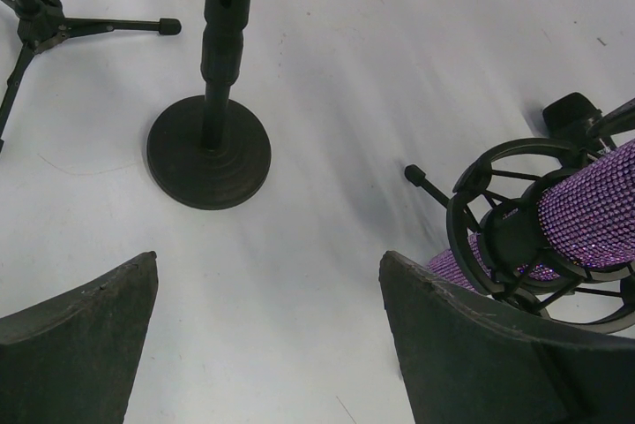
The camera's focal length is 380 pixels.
Q: gripper pushed 0.08 m where it points... still short of the black round-base stand at 211,178?
A: yes
Q: How far forward must the end effector still travel before its fingertips draw level with the purple glitter microphone?
A: 0.020 m
Q: How far should you strafe to line up with the purple glitter microphone?
A: right: 0.134 m
Q: Measure the sideways offset of the black round-base stand at 211,178 from the jaws.
A: left: 0.051 m
